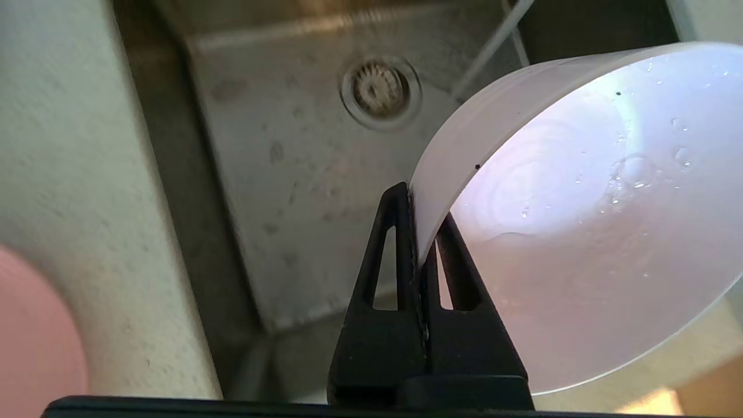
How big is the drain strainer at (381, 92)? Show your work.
Actual size ≈ 11.5 cm
Edges: (341, 96), (420, 89)
Size in pixels = √((420 − 341)² + (96 − 89)²) = 79 px
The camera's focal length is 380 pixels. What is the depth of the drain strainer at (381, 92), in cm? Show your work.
Distance from the camera = focal length × actual size / size in pixels = 380 × 11.5 / 79 = 55.3 cm
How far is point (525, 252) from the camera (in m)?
0.19
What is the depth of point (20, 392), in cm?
21.8
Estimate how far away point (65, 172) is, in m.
0.23
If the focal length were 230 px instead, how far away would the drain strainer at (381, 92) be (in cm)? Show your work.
Distance from the camera = focal length × actual size / size in pixels = 230 × 11.5 / 79 = 33.5 cm
